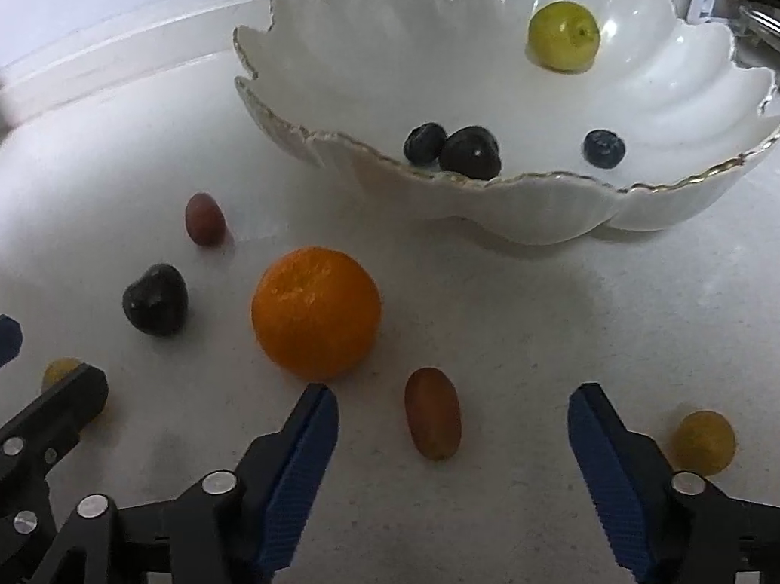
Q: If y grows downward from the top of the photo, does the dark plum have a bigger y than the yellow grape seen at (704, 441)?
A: no
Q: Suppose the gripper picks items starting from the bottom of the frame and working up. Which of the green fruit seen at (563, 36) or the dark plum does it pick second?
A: the green fruit
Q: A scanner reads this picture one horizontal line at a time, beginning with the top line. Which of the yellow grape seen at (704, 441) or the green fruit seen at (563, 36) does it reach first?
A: the green fruit
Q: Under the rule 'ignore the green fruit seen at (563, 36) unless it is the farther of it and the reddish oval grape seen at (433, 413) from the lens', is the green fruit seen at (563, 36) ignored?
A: no
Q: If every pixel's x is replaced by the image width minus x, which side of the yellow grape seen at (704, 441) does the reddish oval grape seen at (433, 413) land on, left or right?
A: right
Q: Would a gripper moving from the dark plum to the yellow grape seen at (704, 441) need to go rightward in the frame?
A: yes
